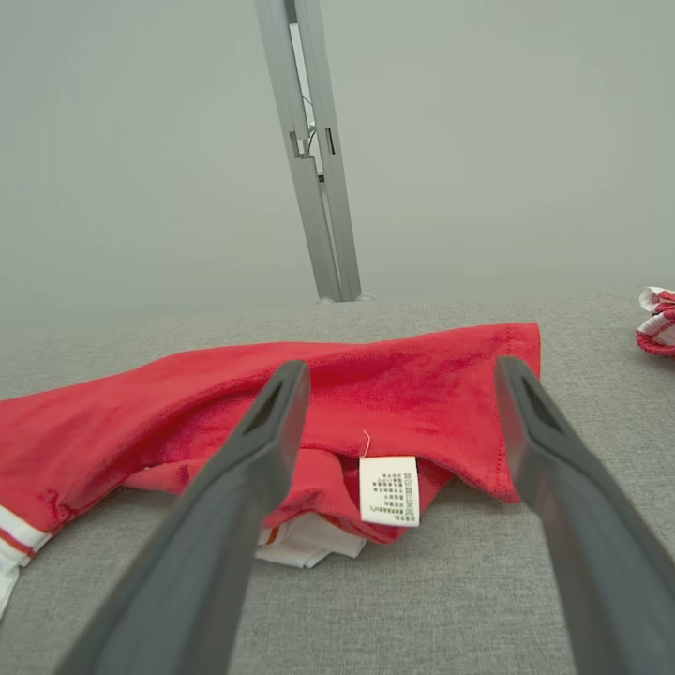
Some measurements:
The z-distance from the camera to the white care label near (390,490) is 20 cm.
